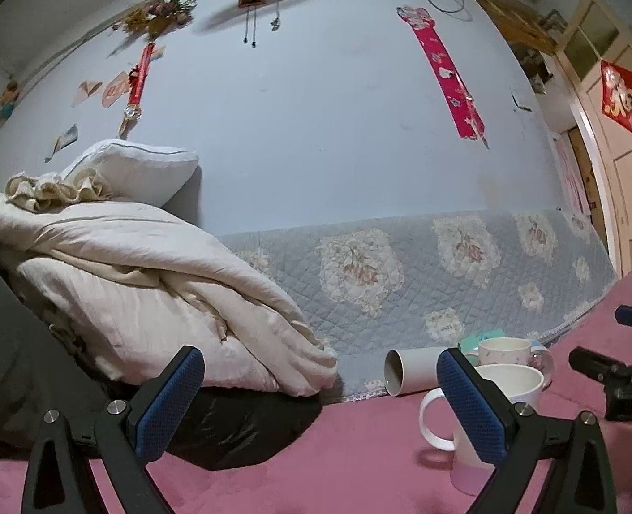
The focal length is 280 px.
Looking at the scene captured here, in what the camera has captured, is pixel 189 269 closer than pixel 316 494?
No

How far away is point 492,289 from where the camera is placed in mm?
582

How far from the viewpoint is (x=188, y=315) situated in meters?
0.299

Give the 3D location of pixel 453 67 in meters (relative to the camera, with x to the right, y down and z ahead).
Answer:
(0.535, -0.748, 0.792)

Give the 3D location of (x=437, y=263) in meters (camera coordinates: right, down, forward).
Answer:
(0.289, 0.013, 0.614)

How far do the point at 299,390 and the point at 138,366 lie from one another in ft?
0.689

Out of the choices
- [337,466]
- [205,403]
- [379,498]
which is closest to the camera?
[379,498]

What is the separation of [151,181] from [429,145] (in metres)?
0.772

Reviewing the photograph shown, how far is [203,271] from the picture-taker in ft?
1.075

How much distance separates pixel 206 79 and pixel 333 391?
101.6cm

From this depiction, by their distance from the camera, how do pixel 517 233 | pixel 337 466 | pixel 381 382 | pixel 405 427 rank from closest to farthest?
pixel 337 466 → pixel 405 427 → pixel 381 382 → pixel 517 233

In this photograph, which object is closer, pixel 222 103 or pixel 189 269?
pixel 189 269

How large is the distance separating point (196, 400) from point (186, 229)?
261mm

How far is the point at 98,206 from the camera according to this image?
30.4 centimetres

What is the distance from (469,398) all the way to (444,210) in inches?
29.76

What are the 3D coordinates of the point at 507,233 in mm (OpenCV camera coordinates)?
(538, -73, 639)

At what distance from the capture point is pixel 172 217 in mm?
423

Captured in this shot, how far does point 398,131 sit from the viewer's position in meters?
0.760

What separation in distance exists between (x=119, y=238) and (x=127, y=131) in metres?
0.775

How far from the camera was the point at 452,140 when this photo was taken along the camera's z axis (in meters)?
0.762

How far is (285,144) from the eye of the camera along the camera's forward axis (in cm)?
75.0

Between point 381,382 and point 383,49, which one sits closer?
point 381,382

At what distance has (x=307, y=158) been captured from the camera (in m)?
0.746
